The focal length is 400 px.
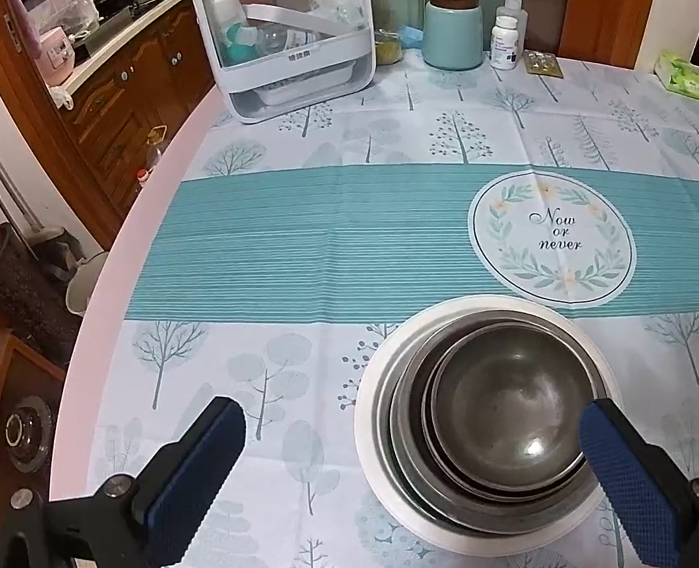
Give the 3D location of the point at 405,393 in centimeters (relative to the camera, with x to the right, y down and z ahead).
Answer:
(3.7, 7.4, 26.4)

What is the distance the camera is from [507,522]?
213mm

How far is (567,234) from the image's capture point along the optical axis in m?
0.398

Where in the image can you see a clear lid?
[287, 30]

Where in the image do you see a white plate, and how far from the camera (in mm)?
[372, 466], 281 mm

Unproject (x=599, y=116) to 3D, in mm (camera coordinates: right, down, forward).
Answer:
(401, -283, 523)

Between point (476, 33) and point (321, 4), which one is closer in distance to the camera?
point (321, 4)

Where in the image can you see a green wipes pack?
(685, 79)

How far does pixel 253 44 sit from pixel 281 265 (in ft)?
1.086

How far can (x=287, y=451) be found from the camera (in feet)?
1.035

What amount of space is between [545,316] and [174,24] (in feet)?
6.976

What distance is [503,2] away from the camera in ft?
1.916

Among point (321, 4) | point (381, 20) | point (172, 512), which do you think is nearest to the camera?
point (172, 512)

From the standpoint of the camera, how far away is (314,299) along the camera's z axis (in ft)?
1.300

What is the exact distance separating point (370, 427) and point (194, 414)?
0.170m

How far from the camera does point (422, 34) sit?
677 mm

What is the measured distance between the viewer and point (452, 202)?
44.5 cm

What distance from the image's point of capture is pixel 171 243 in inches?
18.65

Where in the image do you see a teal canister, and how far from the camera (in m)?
[453,33], 0.571 m

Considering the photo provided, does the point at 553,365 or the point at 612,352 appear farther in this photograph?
the point at 612,352

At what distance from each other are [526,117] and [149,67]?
165.5 centimetres
